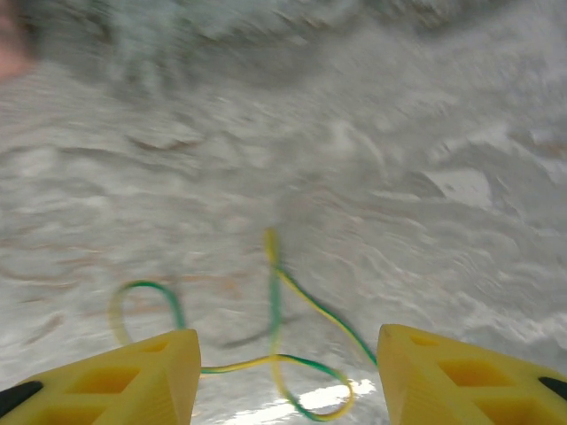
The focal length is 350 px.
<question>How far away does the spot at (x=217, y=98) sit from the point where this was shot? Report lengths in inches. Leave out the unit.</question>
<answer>7.5</answer>
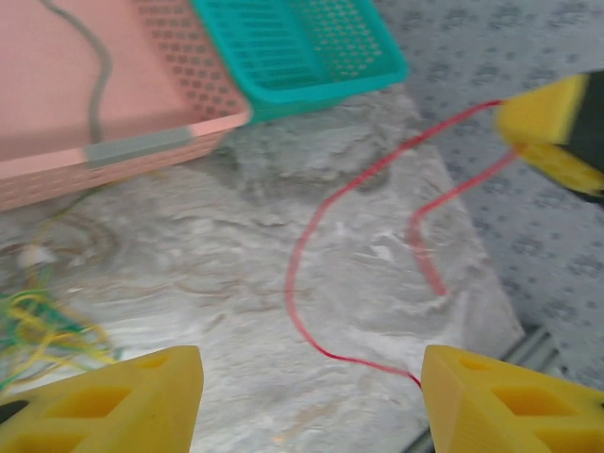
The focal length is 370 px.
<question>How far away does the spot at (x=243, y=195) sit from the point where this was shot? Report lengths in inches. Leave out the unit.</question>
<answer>15.5</answer>
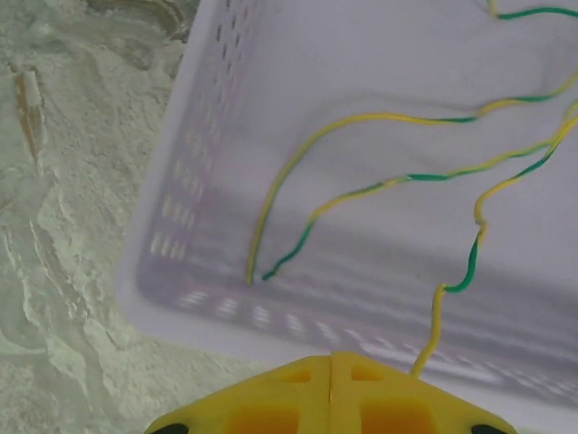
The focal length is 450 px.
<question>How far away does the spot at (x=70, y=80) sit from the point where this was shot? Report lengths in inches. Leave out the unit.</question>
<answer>9.7</answer>
